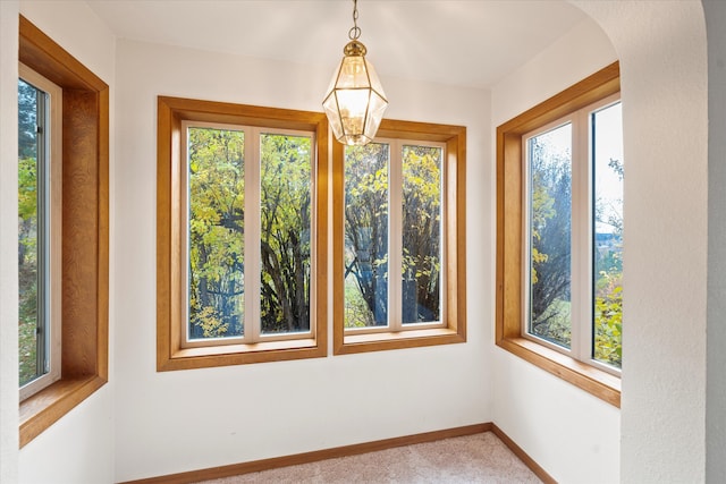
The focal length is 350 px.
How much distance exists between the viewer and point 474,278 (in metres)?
2.63

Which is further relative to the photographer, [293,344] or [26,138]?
[293,344]

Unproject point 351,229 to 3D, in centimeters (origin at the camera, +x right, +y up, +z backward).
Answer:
(-9, 9, -254)

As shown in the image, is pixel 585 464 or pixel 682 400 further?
pixel 585 464

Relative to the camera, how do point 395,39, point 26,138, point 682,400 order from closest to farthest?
point 682,400 → point 26,138 → point 395,39

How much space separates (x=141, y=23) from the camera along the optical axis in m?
1.87

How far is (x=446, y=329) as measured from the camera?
2.70 meters

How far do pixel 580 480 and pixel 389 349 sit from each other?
1.24 m

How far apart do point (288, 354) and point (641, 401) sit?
1769 millimetres

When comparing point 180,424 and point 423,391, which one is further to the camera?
point 423,391

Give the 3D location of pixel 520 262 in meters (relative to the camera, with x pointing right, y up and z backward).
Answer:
(1.14, -0.15, -2.55)

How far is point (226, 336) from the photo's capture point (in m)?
2.33

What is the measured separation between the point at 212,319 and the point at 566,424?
2.21 meters

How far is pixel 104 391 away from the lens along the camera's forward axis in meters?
1.91

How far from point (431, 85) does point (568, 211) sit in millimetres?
1267

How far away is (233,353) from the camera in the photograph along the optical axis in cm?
217

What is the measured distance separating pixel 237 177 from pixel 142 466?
180 cm

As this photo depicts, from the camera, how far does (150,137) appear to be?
6.72ft

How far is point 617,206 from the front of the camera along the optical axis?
1.85 m

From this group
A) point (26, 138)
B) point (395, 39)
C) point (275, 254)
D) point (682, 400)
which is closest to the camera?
point (682, 400)

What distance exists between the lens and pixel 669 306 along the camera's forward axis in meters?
1.03

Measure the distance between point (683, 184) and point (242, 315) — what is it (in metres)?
2.28

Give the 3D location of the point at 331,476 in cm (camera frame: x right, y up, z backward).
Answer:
(-19, -142, -214)
